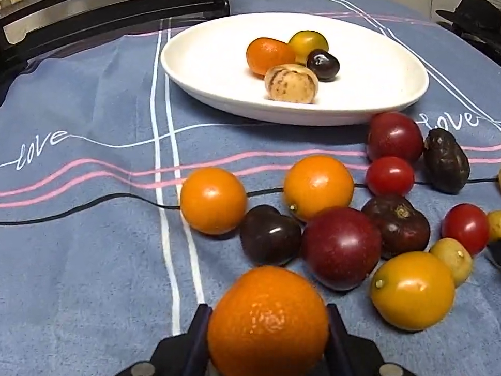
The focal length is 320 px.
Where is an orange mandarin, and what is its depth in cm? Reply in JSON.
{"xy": [267, 329], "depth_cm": 9.3}
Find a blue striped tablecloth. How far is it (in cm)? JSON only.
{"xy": [8, 264], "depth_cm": 15.2}
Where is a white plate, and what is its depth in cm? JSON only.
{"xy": [389, 83], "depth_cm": 27.8}
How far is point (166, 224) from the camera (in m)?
0.169
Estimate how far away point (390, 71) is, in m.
0.290
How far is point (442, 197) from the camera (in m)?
0.195
